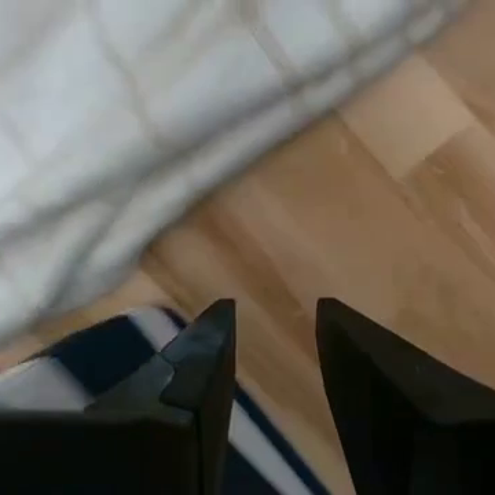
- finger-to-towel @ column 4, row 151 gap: 209mm
